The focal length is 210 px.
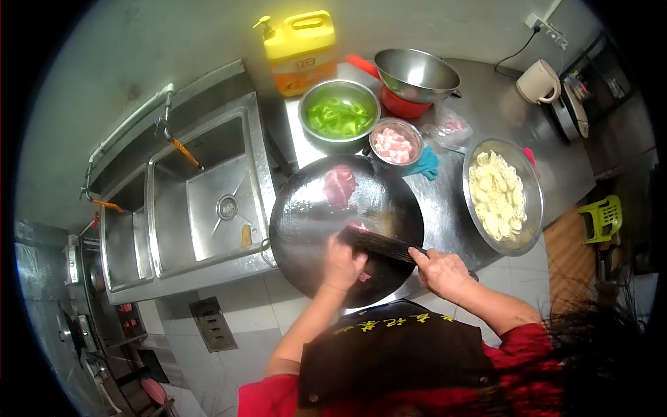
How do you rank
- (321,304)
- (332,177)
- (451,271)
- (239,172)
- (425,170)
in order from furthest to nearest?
(239,172) → (425,170) → (332,177) → (321,304) → (451,271)

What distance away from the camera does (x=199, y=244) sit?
0.768 m

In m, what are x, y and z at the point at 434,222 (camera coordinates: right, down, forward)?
(0.264, 0.012, 0.548)

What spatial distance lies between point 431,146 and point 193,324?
70.82 inches

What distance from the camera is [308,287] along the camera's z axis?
18.88 inches

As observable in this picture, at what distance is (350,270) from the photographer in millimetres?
417

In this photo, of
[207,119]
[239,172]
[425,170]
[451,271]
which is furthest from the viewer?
[239,172]

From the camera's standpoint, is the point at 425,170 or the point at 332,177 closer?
the point at 332,177

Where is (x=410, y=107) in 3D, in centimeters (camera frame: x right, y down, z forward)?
(21.7, -33.9, 56.2)

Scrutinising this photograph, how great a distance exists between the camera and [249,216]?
0.819 metres

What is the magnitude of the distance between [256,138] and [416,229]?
529 millimetres

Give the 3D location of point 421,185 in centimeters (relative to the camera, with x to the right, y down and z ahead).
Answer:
(23.3, -9.2, 56.5)

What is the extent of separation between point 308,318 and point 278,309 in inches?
39.10

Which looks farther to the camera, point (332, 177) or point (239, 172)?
point (239, 172)

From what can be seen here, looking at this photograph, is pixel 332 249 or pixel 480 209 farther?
pixel 480 209

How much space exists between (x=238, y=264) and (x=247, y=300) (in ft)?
2.871

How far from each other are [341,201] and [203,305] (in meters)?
1.375

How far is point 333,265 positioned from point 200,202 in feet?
2.421

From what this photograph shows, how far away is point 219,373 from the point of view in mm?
1102

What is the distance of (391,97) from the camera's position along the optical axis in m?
0.556

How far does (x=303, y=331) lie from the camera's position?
37.6 cm

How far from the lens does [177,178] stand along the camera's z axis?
0.767 m

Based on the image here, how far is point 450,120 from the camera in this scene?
0.550 m
